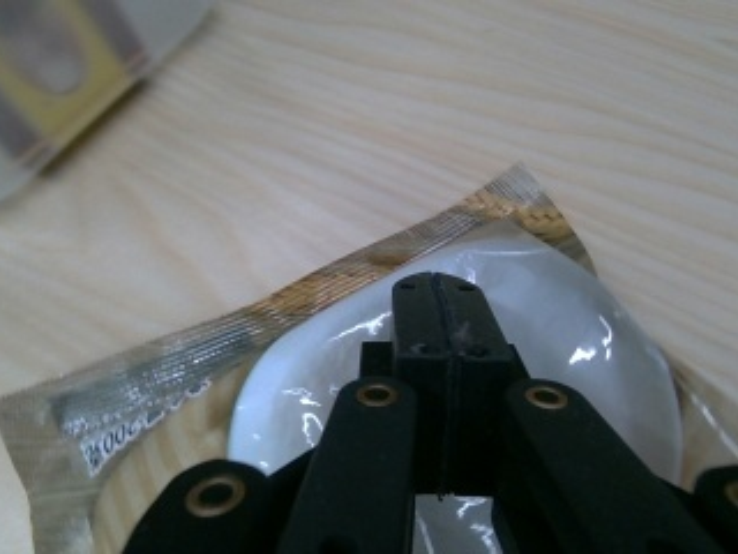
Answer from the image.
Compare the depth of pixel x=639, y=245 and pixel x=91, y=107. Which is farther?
pixel x=91, y=107

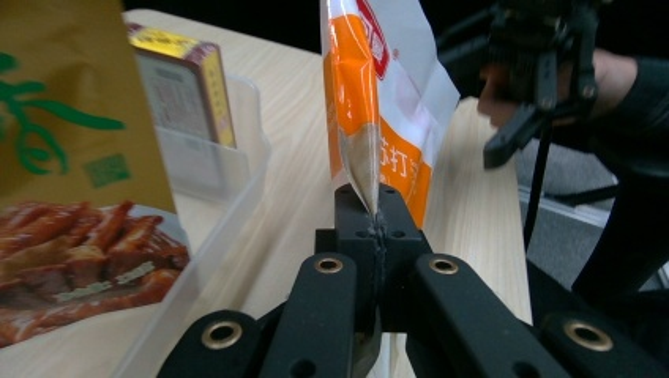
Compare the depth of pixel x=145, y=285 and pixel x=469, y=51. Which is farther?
pixel x=469, y=51

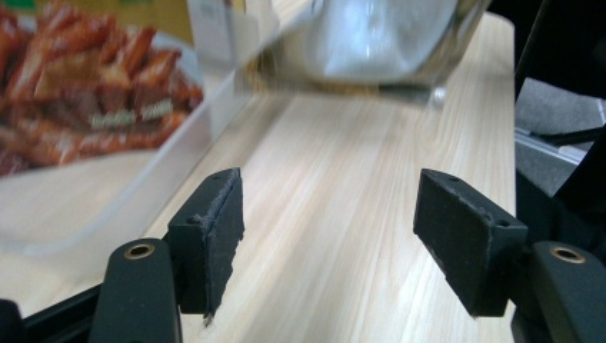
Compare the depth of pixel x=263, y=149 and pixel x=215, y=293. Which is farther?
pixel x=263, y=149

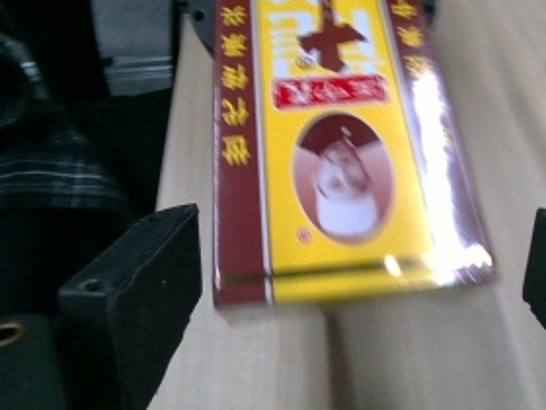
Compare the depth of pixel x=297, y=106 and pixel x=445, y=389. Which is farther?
pixel x=445, y=389

